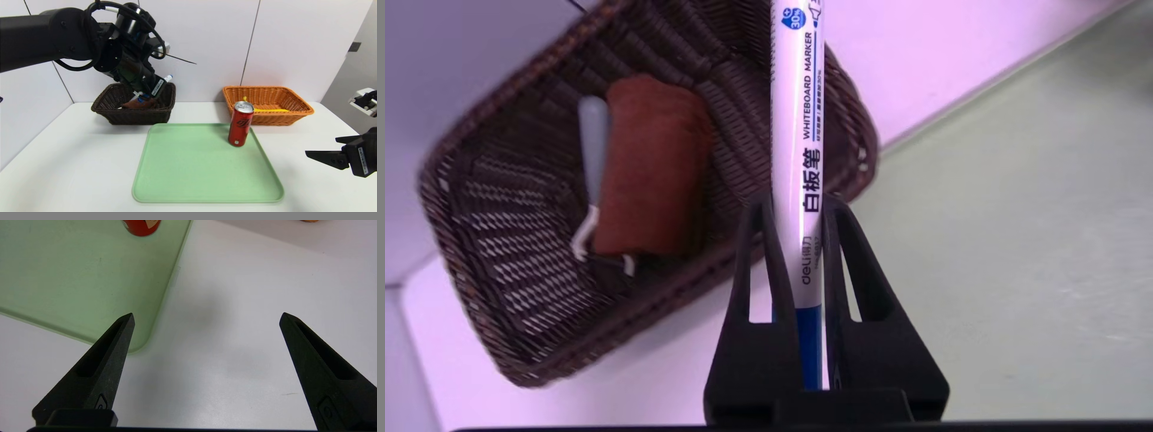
Q: Depth-wise, which is further back, pixel (437, 361) or pixel (781, 225)?
A: pixel (437, 361)
Q: Roughly how far is pixel (549, 302) from the white marker near (797, 120) in the actual scene? Answer in centimeters.
A: 29.2
Q: How far away does the white marker near (797, 120) sit from the point where this was shot? Answer in centimeters.
A: 11.3
Q: Estimate how far pixel (781, 225) lies from pixel (1070, 356) in the physical scene. Answer in centimeters.
A: 25.8
